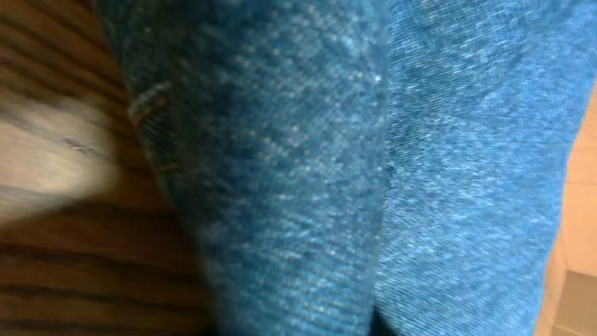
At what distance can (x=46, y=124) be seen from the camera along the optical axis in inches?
2.53

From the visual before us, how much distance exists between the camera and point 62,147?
0.07 m

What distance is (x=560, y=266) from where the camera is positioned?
0.71 m

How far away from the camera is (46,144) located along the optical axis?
65 mm

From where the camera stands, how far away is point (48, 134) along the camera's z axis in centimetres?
6.5

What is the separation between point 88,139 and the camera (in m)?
0.07

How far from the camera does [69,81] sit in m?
0.07

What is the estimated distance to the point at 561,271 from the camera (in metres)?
0.73

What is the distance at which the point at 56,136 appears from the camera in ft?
0.22
